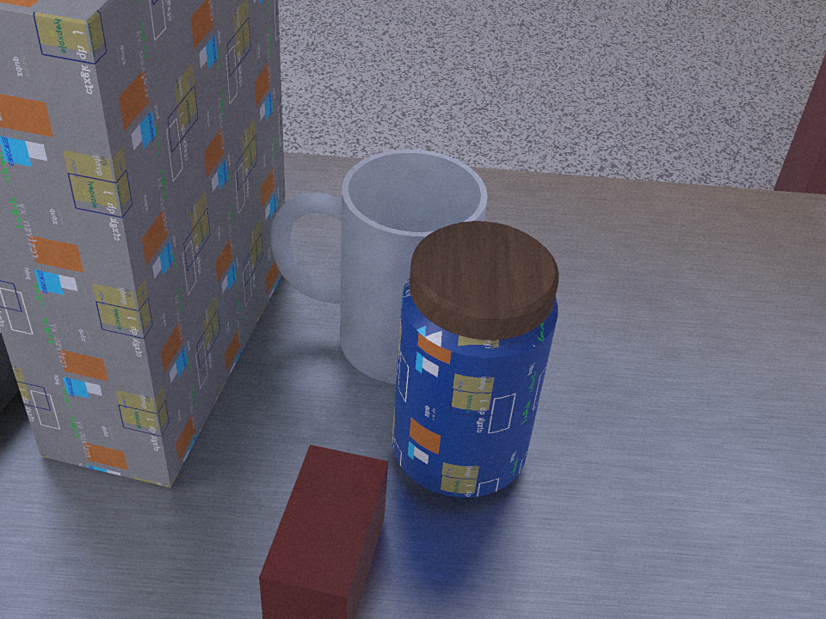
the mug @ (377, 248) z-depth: 437 millimetres
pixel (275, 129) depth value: 481 millimetres
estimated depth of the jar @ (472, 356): 376 millimetres
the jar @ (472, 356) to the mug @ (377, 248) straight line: 86 millimetres
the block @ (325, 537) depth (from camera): 378 millimetres
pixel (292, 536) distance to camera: 378 millimetres
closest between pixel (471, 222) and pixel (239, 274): pixel (471, 222)
